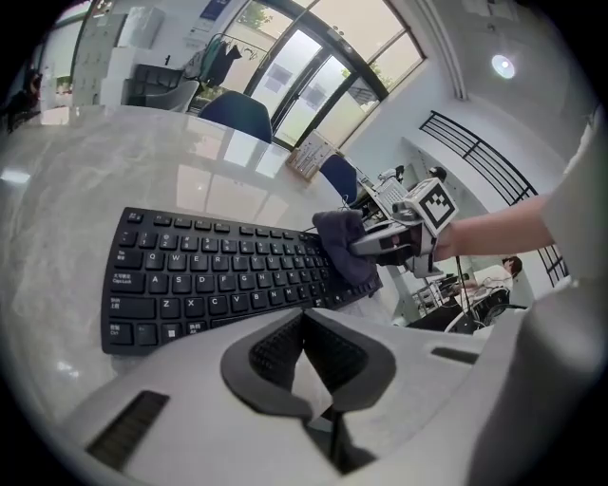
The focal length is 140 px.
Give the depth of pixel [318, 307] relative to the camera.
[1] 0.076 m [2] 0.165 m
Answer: [2] 0.165 m
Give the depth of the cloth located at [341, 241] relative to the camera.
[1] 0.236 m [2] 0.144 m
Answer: [1] 0.236 m
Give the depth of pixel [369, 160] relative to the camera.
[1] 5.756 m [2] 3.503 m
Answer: [2] 3.503 m
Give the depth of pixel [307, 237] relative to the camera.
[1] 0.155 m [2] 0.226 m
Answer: [2] 0.226 m
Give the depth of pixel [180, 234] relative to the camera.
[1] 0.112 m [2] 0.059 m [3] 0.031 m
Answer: [1] 0.112 m
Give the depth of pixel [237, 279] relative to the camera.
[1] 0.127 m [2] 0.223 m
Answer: [1] 0.127 m
